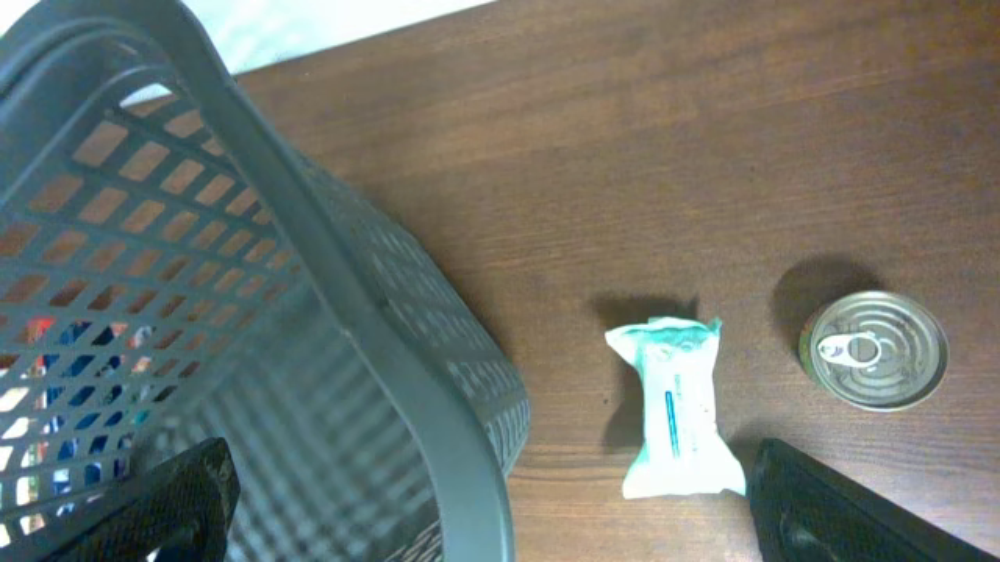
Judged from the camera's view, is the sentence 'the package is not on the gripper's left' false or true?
True
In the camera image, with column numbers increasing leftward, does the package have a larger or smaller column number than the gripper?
Smaller
